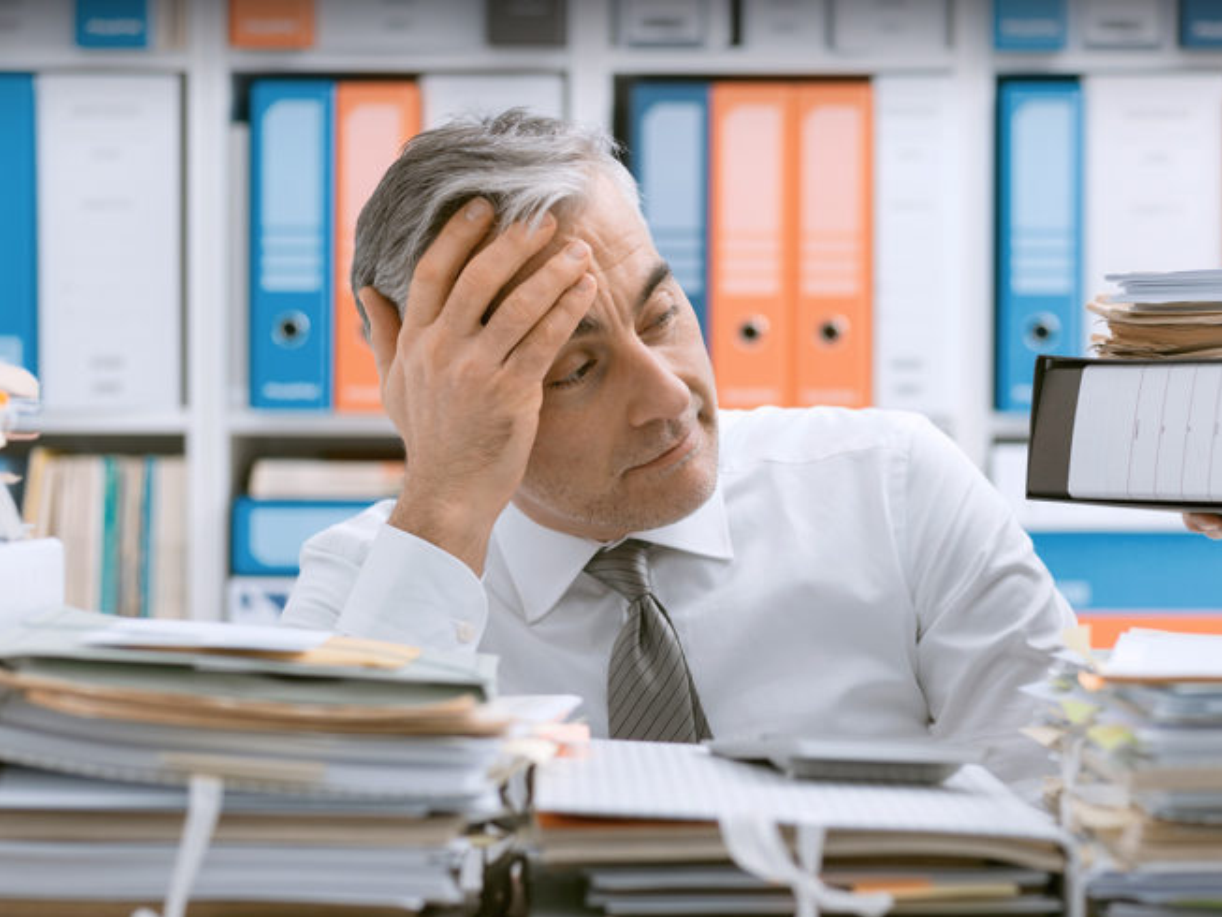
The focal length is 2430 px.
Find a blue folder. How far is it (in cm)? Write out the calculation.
Pixel: (1037, 232)
Edge pixels: (1024, 410), (1047, 83)
Span in the image = √((1047 - 1024)² + (410 - 83)²) = 328 px
Actual span ≈ 34.1 cm
Distance = focal length × actual span / span in the image = 2430 × 34.1 / 328 = 252.6 cm
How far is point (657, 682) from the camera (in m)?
1.558
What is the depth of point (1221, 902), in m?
1.049
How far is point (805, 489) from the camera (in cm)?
175.0
